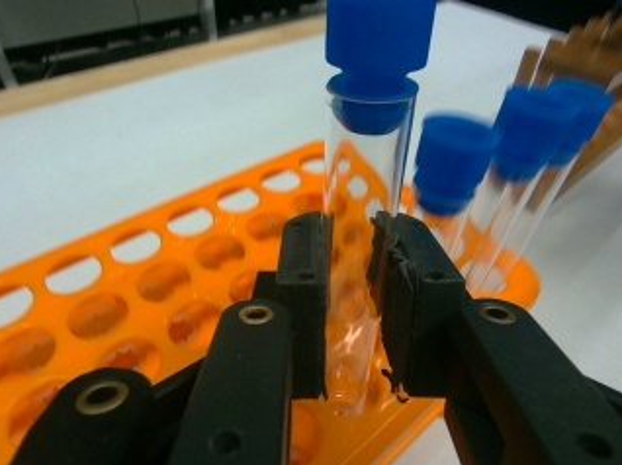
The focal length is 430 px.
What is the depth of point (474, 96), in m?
0.371
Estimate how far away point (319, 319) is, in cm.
7.8
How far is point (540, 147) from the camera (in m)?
0.095
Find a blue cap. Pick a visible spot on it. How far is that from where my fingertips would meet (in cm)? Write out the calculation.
Where the fingertips would meet: at (350, 259), depth ~ 11.2 cm
Blue cap: at (458, 141), depth ~ 8.5 cm
Ahead = object depth - fingertip depth = 8.5 - 11.2 = -2.7 cm
Right of the fingertips ~ 1.9 cm
Down from the fingertips ~ -2.5 cm
Distance = sqrt(ahead**2 + right**2 + down**2) = sqrt((-2.7)**2 + 1.9**2 + (-2.5)**2) = 4.1 cm
